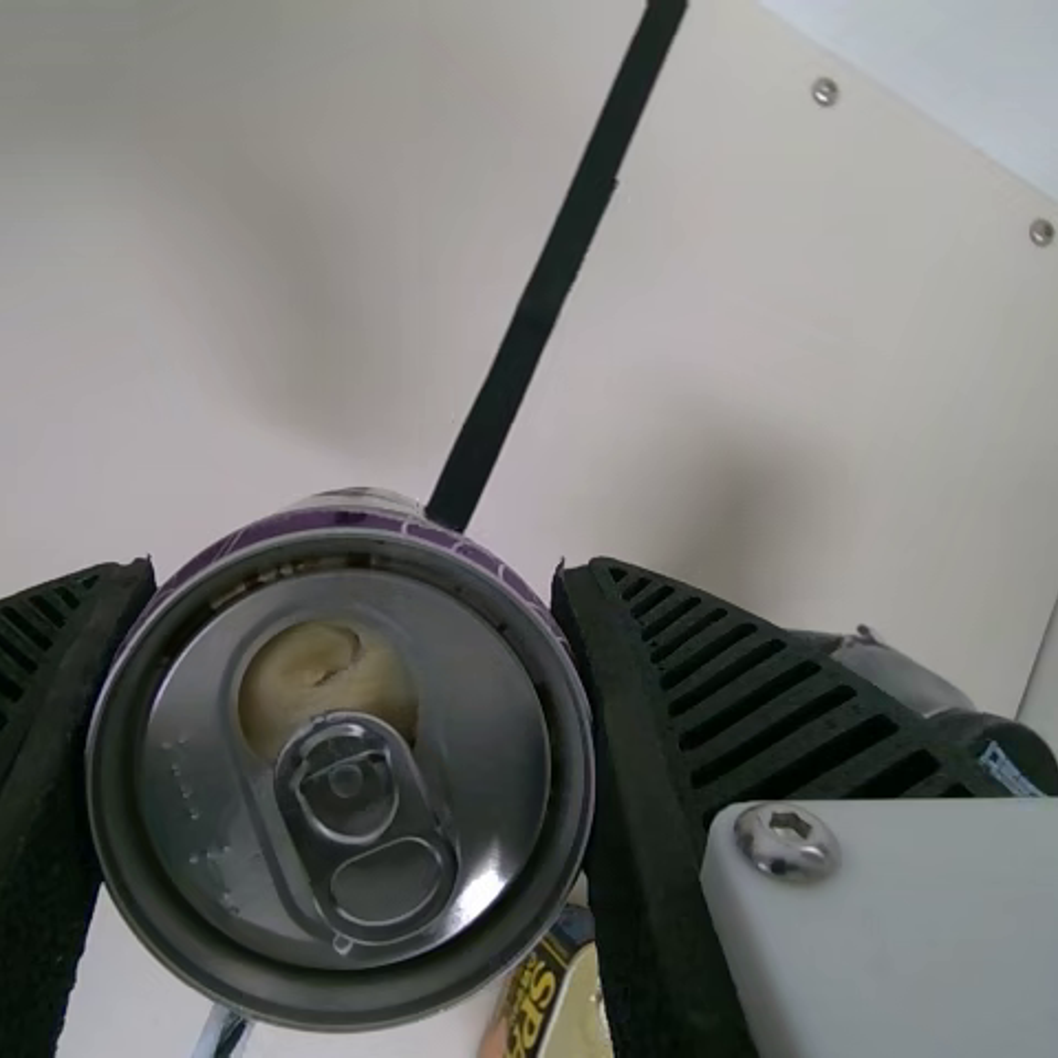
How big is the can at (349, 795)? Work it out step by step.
Physical span ≈ 5.6 cm
Endpoints: (237, 532), (440, 1006)
Span in pixels = √((440 - 237)² + (1006 - 532)²) = 516 px
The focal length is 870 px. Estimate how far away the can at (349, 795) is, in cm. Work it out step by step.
Depth = focal length × physical span / span in pixels = 870 × 5.6 / 516 = 9.4 cm
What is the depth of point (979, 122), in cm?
41.9
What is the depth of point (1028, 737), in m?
0.232
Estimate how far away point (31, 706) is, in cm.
8.8
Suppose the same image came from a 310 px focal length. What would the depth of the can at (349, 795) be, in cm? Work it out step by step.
Depth = focal length × physical span / span in pixels = 310 × 5.6 / 516 = 3.4 cm
